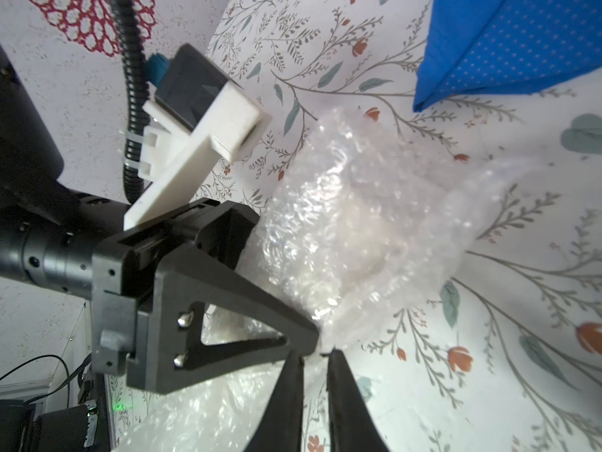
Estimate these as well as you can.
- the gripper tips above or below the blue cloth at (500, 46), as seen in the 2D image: below
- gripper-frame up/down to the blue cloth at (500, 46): up 0.106 m
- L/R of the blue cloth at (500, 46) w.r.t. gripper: right
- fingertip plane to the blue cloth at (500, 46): 0.098 m
